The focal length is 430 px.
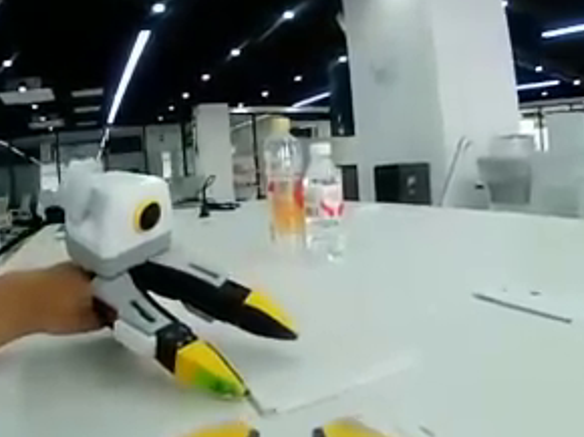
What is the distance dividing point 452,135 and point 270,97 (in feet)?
10.798

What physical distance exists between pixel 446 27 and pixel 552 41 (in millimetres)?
2914

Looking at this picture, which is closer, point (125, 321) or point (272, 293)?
point (125, 321)

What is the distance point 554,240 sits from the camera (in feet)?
2.152

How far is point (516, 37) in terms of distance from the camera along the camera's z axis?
450.8cm

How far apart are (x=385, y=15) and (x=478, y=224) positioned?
2.817 meters

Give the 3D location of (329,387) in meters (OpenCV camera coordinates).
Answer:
(0.025, 0.110, 0.261)

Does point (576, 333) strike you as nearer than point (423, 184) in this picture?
Yes

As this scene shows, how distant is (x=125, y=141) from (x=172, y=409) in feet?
20.132

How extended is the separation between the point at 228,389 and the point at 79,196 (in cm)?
16.7

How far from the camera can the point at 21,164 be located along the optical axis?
553.2cm

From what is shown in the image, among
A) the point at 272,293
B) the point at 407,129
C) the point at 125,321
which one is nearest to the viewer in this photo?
the point at 125,321

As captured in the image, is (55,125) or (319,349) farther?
(55,125)

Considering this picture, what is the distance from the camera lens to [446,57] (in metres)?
2.827

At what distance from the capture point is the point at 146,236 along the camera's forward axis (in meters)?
0.293

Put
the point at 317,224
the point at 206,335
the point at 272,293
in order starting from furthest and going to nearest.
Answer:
1. the point at 317,224
2. the point at 272,293
3. the point at 206,335

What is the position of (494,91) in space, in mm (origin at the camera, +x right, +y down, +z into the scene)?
(1671, -1046, 3112)

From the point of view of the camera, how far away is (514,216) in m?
0.973

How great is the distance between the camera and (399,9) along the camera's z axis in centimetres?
299.7

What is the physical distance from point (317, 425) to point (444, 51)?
3.129 metres

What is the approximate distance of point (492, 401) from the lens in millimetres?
217

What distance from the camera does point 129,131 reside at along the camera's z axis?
19.004 ft

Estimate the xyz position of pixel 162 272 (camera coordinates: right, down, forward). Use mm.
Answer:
(-101, 42, 318)
